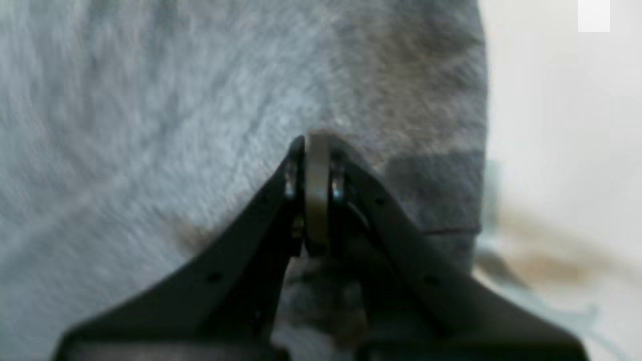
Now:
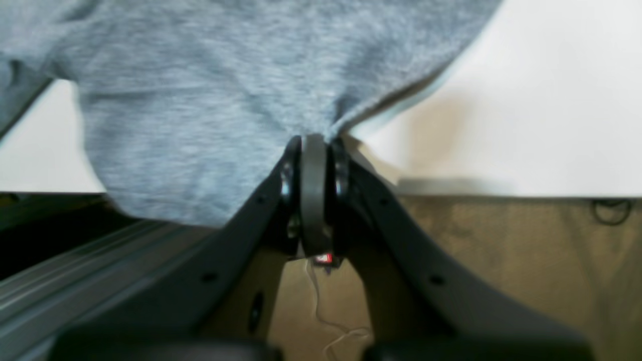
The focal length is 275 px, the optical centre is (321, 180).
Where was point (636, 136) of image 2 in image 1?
out of view
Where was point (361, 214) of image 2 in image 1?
on the gripper
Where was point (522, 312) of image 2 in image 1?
on the gripper
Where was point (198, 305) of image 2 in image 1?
on the gripper
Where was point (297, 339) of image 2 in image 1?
out of view
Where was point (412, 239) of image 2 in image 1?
on the gripper
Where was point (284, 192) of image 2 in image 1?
on the gripper
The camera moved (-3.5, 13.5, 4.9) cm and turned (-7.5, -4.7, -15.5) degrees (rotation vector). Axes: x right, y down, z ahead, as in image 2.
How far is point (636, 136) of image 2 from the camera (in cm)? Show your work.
In image 1: out of view, so can't triangulate
Estimated depth ≈ 8.7 cm
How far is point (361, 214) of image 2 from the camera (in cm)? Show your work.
In image 1: it moves with the camera, so can't triangulate
Estimated depth ≈ 7.8 cm
